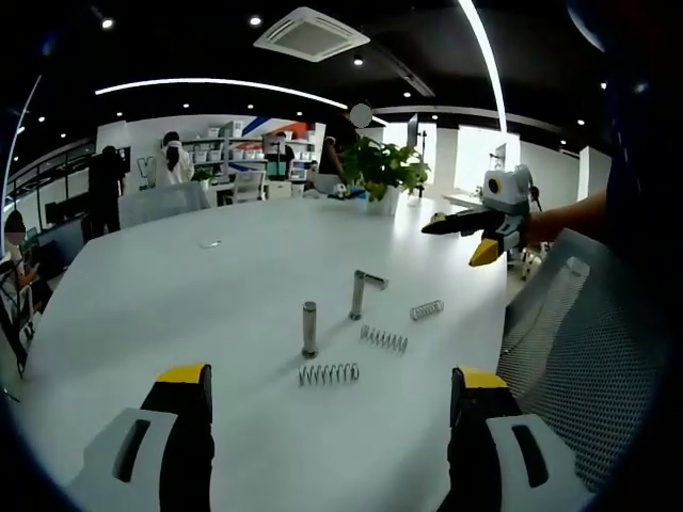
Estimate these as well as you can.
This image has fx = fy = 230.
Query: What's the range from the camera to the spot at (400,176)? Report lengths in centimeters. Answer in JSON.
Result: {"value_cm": 81.5}
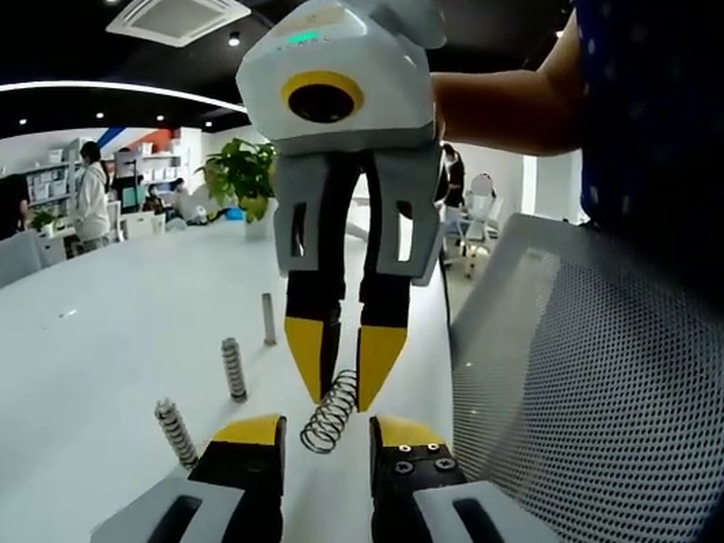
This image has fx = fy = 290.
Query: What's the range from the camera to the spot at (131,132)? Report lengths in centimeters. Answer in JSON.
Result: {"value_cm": 382.8}
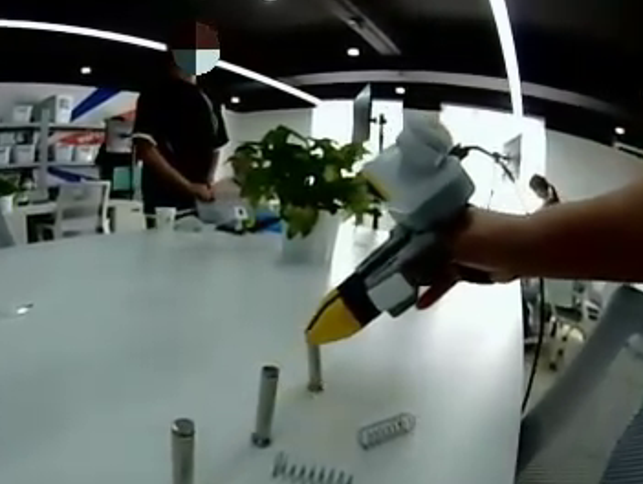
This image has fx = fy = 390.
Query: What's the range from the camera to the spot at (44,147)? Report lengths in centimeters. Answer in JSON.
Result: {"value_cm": 408.4}
